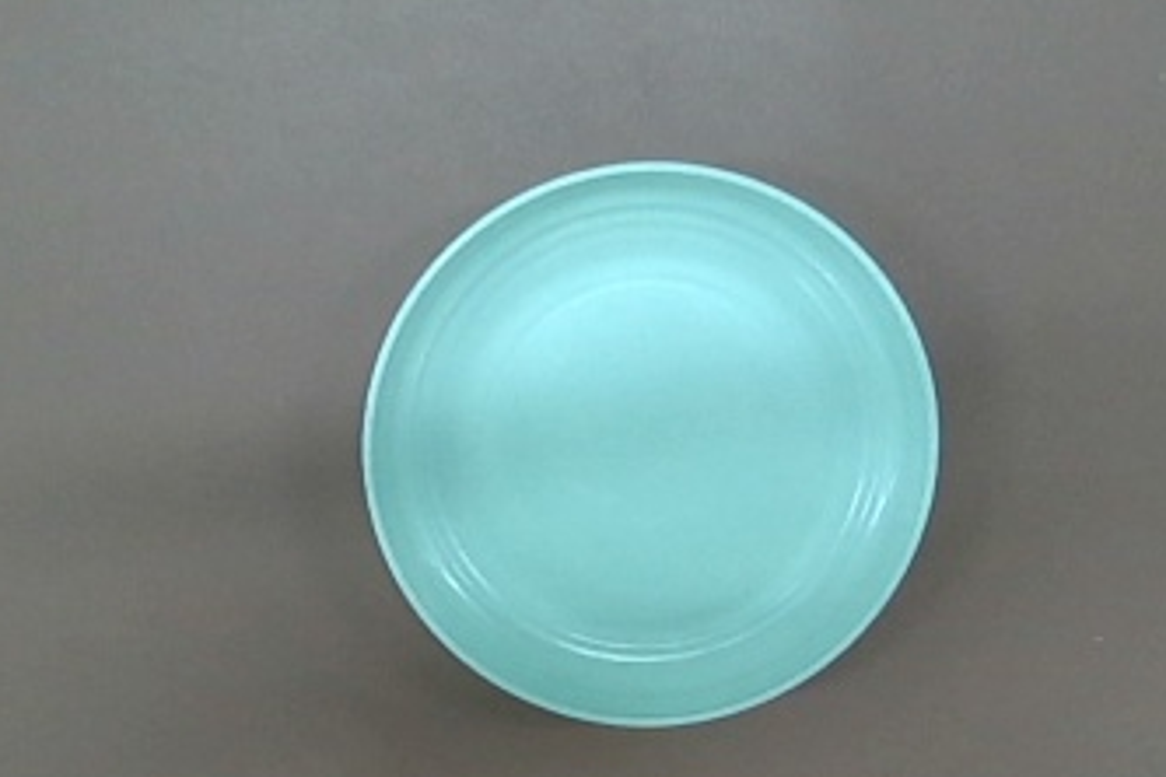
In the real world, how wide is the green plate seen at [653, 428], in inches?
7.7 inches
